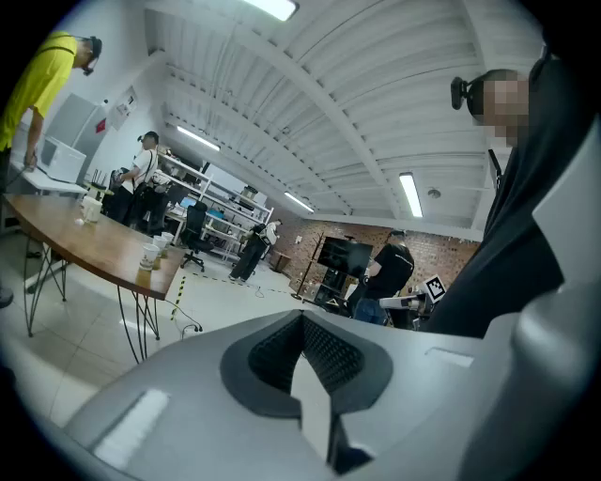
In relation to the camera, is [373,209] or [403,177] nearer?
[403,177]

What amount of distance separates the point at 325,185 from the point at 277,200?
2015 millimetres

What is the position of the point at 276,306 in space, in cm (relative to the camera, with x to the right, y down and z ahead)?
(-40.7, 122.0, 237.3)

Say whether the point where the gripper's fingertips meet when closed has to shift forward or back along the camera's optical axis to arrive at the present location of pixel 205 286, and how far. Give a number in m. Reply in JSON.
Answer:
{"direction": "forward", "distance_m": 1.740}

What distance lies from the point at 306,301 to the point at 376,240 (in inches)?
90.44

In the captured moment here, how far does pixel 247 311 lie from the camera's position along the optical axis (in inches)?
70.23

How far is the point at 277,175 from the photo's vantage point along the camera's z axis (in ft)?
13.17

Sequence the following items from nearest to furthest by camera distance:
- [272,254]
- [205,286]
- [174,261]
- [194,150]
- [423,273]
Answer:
[174,261], [205,286], [423,273], [194,150], [272,254]

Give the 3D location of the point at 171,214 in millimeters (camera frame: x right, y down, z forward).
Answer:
(-2338, -443, 2045)

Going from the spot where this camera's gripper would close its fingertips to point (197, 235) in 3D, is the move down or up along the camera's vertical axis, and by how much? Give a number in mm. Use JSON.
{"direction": "up", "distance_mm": 117}

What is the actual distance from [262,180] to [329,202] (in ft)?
7.52

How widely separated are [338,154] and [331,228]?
8.666 ft

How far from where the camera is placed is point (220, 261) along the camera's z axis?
3.32 m

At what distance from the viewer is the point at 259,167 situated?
3923 mm

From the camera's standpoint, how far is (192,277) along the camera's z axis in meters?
1.86

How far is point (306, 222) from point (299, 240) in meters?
0.83

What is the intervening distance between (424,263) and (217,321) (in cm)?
361.9

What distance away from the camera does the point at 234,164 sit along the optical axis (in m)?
3.75

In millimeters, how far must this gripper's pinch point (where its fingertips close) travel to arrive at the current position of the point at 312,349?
36

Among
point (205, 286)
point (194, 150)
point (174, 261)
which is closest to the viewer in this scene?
point (174, 261)

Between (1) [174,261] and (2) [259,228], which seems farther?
(2) [259,228]

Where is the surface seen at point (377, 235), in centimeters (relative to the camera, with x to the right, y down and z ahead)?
(202.3, -9.0, 335.7)

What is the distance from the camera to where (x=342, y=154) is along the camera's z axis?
2.26m

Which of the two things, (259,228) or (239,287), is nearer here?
(239,287)

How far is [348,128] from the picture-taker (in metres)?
1.53

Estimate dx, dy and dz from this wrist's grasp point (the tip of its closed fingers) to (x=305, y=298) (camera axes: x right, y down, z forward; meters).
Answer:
(0.163, 1.534, 3.482)

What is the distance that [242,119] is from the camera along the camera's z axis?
80.75 inches
